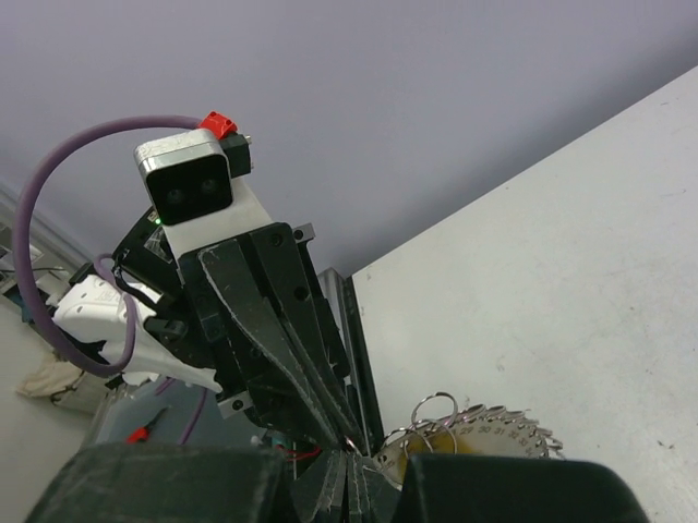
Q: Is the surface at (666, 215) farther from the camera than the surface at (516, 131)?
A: No.
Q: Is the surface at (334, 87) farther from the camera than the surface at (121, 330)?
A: Yes.
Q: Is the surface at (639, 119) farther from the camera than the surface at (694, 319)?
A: Yes.
